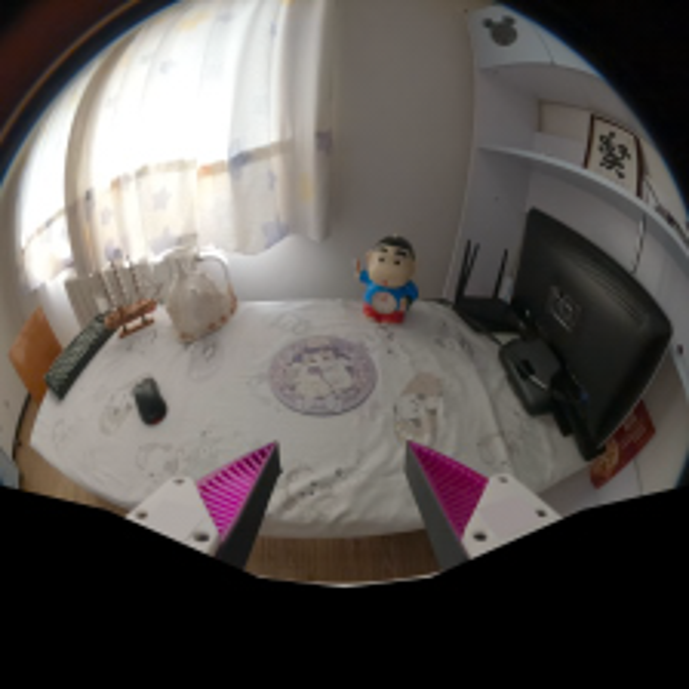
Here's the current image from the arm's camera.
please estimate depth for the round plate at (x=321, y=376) About 55.5 centimetres.
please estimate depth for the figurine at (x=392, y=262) About 58.8 centimetres.
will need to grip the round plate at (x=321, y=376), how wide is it Just about 22.1 centimetres.
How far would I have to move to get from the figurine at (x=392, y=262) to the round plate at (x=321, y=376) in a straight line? About 29.8 centimetres, straight-line.
